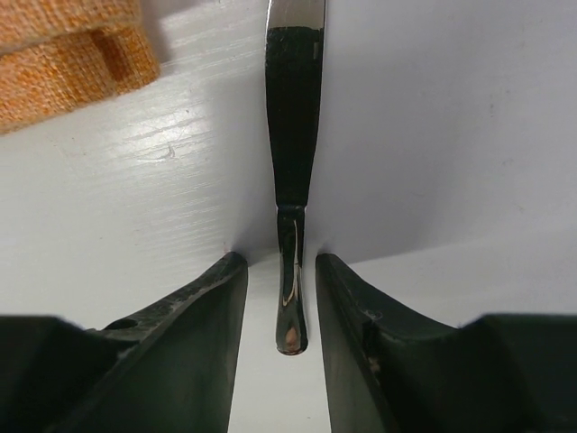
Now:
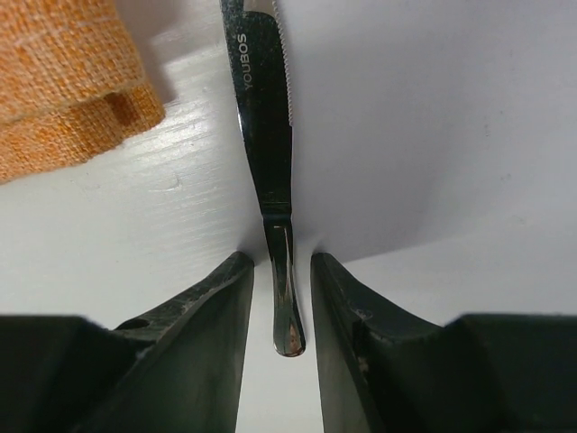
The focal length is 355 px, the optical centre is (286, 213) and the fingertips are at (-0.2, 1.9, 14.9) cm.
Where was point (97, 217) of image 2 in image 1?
[82, 188]
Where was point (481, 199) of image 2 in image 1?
[488, 197]
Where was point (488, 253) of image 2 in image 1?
[491, 257]
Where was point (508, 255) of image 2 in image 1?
[510, 259]
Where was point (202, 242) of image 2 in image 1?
[192, 219]
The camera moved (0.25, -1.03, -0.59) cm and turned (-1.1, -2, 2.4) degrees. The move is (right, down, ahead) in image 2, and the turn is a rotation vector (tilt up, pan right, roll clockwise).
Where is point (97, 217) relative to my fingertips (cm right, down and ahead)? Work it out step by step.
Match in image 1: (82, 188)
Lens distortion: small
Corrected for the turn = (82, 188) rotated by (1.1, 2, -2.4) degrees = (97, 190)
Disparity in y = 190 − 217 = -27 px
Pixels from centre = 190 − 213 = -23 px
Depth = (focal length × move down − pixels from centre × move ahead) ÷ disparity = (355 × (-1.03) − (-23) × (-0.59)) ÷ (-27) = (-365.65 − 13.57) ÷ (-27) = -379.22 ÷ (-27) = 14.0 cm
Right of the camera = (x − centre x) × depth ÷ focal length = (97 − 286) × 14.0 ÷ 355 = -7.5 cm
Down from the camera = (y − centre y) × depth ÷ focal length = (217 − 213) × 14.0 ÷ 355 = 0.2 cm
From the fingertips = (right, down, depth) − fingertips = (-7.5, 0.2, 14.0) − (-0.2, 1.9, 14.9) = (-7.3, -1.7, -0.9) cm
Would the fingertips close on that exact spot? no
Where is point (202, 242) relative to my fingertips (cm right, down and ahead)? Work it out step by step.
Match in image 1: (192, 219)
Lens distortion: small
Corrected for the turn = (192, 219) rotated by (1.1, 2, -2.4) degrees = (205, 216)
Disparity in y = 216 − 242 = -26 px
Pixels from centre = 216 − 213 = 3 px
Depth = (focal length × move down − pixels from centre × move ahead) ÷ disparity = (355 × (-1.03) − 3 × (-0.59)) ÷ (-26) = (-365.65 − (-1.77)) ÷ (-26) = -363.88 ÷ (-26) = 14.0 cm
Right of the camera = (x − centre x) × depth ÷ focal length = (202 − 286) × 14.0 ÷ 355 = -3.3 cm
Down from the camera = (y − centre y) × depth ÷ focal length = (242 − 213) × 14.0 ÷ 355 = 1.1 cm
From the fingertips = (right, down, depth) − fingertips = (-3.3, 1.1, 14.0) − (-0.2, 1.9, 14.9) = (-3.1, -0.8, -0.9) cm
Would the fingertips close on that exact spot? maybe
